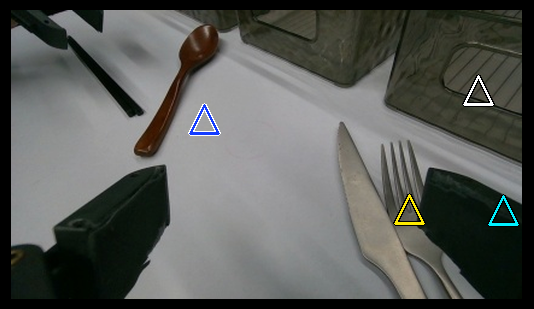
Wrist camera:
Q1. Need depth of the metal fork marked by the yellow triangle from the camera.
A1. ~0.146 m

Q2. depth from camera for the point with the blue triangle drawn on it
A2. ~0.218 m

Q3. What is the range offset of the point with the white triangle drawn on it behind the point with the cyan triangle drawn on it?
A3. ~0.141 m

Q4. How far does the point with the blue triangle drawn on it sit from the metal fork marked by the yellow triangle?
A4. ~0.162 m

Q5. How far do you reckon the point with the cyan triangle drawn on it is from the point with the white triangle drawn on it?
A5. ~0.189 m

